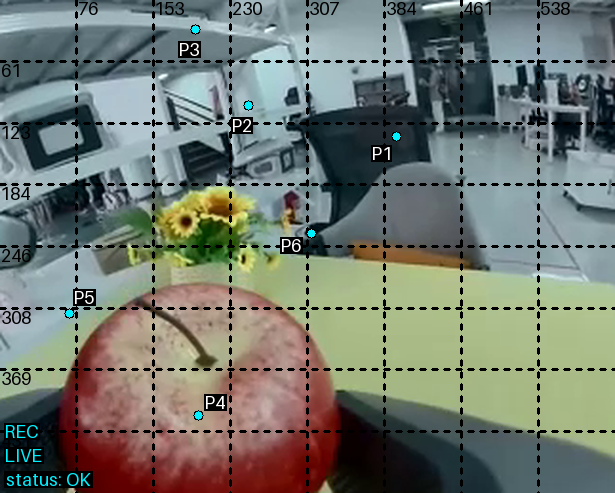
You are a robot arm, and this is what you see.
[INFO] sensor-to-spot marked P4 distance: 2.1 inches
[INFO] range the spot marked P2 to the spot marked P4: 89.9 inches
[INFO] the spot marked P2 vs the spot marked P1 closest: the spot marked P1
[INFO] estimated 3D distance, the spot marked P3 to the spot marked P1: 33.2 inches
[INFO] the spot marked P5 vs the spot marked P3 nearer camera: the spot marked P5
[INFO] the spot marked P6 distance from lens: 73.9 inches
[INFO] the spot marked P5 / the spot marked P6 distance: 58.3 inches
